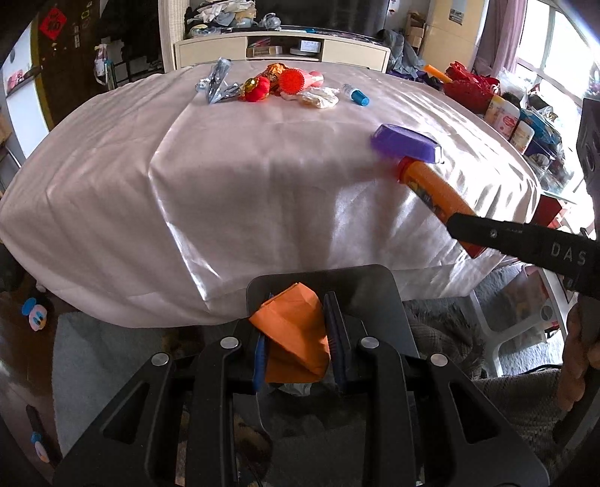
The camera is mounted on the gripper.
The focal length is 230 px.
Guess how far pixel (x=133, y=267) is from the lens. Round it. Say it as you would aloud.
Twenty-two centimetres
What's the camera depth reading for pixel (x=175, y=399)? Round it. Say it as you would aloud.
Five centimetres
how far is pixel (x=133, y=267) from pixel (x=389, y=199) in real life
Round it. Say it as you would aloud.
Thirty centimetres
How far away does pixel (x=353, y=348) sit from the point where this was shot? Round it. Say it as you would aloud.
Seven centimetres
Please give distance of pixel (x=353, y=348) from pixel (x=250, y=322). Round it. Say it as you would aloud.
Four centimetres
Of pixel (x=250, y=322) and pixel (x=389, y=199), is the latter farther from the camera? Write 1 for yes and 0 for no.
1
